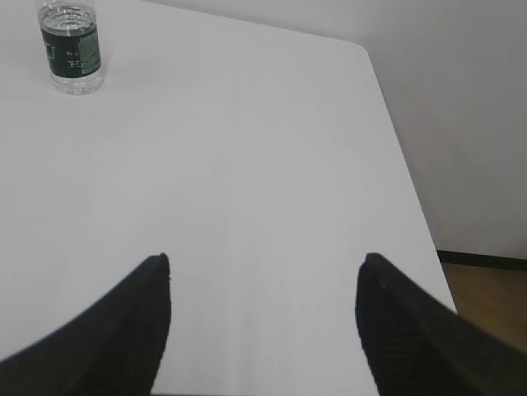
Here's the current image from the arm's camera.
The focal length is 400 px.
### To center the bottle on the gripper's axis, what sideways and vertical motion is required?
8.1 inches left, 0.8 inches up

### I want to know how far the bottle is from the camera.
18.0 inches

